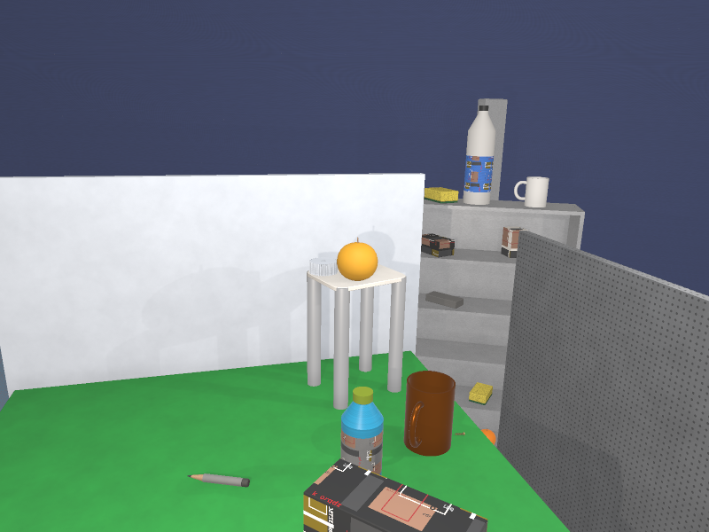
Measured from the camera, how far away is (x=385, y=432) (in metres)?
0.938

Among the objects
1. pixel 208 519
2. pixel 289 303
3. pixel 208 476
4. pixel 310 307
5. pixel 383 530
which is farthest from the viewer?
pixel 289 303

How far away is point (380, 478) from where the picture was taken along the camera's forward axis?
0.517 metres

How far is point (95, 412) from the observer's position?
3.216 ft

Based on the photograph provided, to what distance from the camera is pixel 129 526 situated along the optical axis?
0.713 metres

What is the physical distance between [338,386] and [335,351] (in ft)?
0.222

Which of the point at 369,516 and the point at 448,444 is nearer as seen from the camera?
the point at 369,516

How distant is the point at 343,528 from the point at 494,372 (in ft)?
5.378

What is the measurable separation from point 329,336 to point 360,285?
0.278 meters

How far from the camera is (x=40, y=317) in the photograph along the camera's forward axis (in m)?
1.030

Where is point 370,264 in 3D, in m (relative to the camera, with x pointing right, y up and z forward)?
(0.028, 0.002, 0.954)

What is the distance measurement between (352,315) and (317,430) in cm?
32.3

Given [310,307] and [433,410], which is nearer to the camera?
[433,410]

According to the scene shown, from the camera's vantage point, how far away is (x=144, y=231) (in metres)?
1.038

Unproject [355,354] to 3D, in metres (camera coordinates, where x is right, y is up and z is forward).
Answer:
(0.003, -0.202, 1.231)

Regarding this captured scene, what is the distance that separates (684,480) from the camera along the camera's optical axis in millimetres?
862

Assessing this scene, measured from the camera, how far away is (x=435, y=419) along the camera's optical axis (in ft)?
2.807
